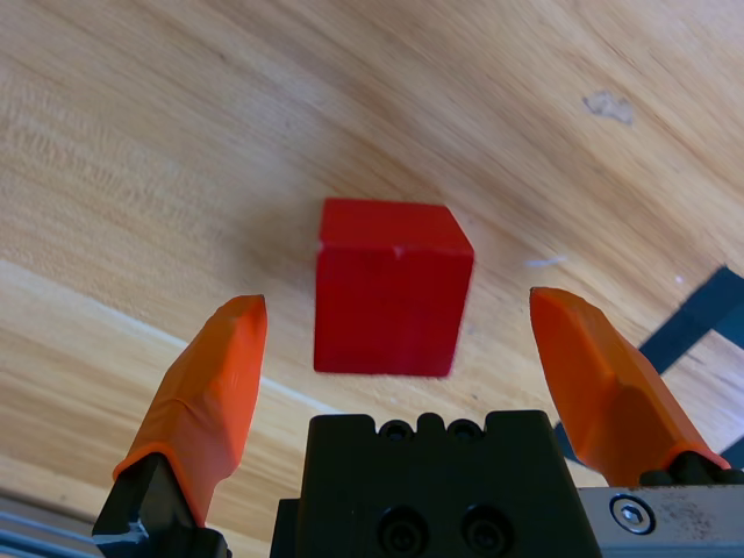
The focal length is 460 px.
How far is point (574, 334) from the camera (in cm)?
11.4
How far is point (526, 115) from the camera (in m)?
0.139
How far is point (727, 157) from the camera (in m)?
0.148
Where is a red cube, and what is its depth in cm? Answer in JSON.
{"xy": [393, 260], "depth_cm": 11.1}
